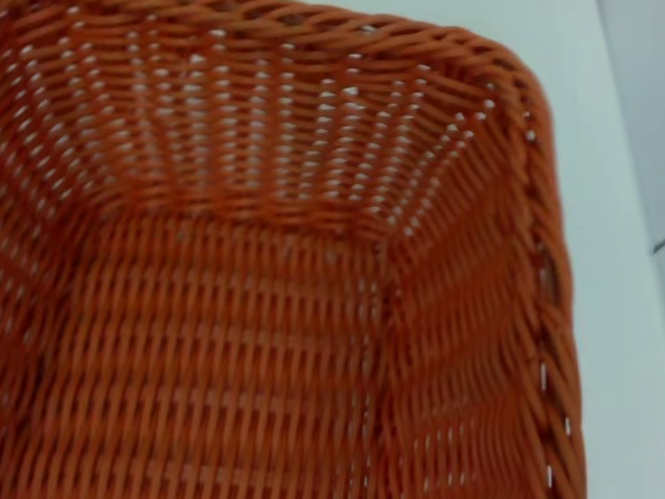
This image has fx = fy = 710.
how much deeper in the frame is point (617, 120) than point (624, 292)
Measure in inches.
About 2.3 inches
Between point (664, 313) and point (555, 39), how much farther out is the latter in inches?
About 3.1 inches
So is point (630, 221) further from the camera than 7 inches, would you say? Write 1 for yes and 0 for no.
1
